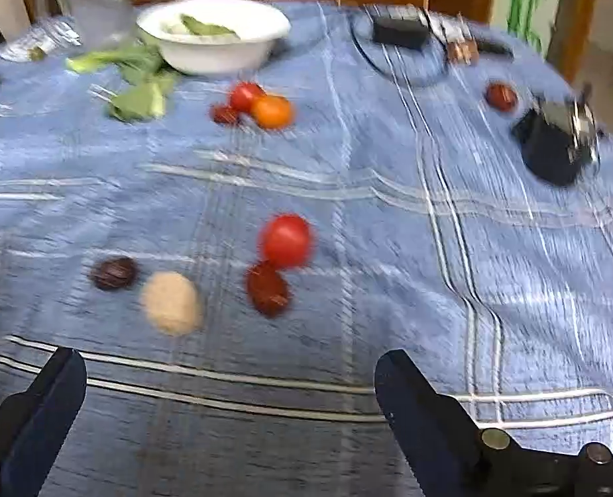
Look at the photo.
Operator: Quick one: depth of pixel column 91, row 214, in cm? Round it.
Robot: That's 25 cm.
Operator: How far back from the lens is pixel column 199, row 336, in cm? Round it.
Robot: 20 cm.
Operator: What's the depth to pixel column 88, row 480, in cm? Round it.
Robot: That's 15 cm.
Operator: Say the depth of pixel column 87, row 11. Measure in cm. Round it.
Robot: Estimated at 37 cm.
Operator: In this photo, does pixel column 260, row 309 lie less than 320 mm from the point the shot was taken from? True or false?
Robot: True
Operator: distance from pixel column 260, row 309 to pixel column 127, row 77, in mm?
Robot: approx 325 mm
